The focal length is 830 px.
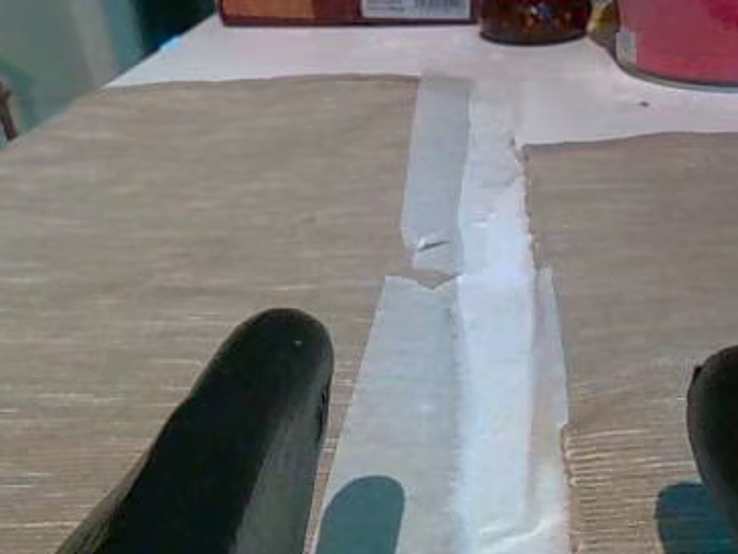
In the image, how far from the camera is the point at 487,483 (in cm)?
14.3

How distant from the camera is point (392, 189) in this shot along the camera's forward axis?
0.880ft

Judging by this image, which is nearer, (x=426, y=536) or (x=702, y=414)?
(x=702, y=414)

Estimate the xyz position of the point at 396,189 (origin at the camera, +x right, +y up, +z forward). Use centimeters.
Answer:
(0.9, 2.8, 26.8)

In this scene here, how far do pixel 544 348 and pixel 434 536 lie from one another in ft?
0.195

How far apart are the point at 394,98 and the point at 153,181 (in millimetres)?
117

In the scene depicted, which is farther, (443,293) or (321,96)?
(321,96)

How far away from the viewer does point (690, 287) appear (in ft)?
0.638

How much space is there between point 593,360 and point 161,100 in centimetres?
27.1

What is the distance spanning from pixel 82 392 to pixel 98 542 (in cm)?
12.3

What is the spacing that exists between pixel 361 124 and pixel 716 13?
152 mm

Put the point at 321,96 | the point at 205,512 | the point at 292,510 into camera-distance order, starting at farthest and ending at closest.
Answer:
the point at 321,96
the point at 292,510
the point at 205,512

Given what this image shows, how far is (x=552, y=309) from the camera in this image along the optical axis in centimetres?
19.2

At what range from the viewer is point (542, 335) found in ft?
0.600

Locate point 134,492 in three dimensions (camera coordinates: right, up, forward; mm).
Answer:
(-19, -18, 70)

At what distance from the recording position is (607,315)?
188 mm

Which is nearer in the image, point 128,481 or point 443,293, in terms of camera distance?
point 128,481

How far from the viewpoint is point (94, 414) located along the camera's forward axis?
0.174 metres

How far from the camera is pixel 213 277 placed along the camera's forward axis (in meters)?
0.224

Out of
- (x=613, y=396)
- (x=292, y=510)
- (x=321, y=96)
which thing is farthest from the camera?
(x=321, y=96)

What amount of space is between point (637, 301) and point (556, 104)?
0.545 feet

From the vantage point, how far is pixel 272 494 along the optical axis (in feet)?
0.257

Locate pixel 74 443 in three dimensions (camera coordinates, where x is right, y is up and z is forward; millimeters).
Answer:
(-58, -33, 166)
